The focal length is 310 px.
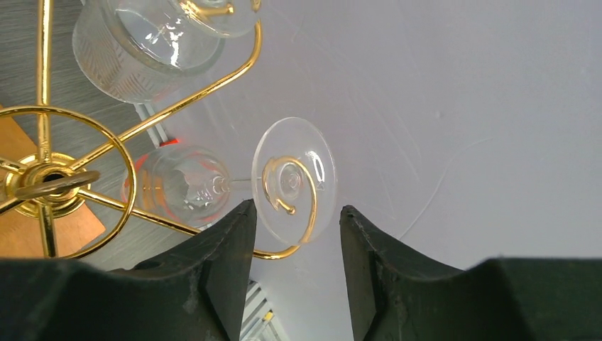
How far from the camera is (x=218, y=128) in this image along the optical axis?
41.5 centimetres

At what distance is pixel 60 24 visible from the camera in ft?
1.21

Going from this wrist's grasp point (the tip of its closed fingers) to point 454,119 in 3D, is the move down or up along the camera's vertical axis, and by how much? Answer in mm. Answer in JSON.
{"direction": "up", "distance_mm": 57}

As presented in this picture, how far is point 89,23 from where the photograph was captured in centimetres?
15.8

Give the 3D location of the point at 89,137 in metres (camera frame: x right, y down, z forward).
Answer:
(-0.271, -0.043, 0.387)

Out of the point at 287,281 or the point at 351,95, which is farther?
the point at 287,281

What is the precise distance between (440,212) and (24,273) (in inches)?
11.67

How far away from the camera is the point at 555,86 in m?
0.19

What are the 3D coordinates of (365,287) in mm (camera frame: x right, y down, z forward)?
(17, 31, 83)

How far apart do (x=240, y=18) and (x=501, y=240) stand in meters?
0.27

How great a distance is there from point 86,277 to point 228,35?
136 mm

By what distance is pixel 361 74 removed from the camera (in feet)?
0.86

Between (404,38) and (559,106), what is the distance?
11.1 centimetres

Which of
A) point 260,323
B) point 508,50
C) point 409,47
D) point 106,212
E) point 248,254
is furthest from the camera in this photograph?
point 260,323

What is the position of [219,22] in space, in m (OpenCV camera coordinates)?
(-0.039, -0.070, 0.143)

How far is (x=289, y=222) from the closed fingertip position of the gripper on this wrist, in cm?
2.1

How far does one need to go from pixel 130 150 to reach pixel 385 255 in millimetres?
435

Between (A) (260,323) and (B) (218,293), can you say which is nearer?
(B) (218,293)

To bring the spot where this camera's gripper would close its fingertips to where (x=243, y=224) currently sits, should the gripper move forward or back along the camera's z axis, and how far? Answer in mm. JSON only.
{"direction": "back", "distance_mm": 38}

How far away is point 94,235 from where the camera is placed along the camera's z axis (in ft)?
1.22

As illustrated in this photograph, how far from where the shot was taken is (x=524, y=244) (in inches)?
9.85

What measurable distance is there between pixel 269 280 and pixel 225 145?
0.27 metres

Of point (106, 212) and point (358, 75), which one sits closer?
point (358, 75)

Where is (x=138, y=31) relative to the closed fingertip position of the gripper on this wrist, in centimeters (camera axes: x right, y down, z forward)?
(-7.9, -8.7, 0.3)

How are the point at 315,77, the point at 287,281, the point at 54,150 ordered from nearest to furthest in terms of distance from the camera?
the point at 315,77 < the point at 54,150 < the point at 287,281

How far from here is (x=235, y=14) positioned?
14.8 cm

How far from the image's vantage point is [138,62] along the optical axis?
0.534ft
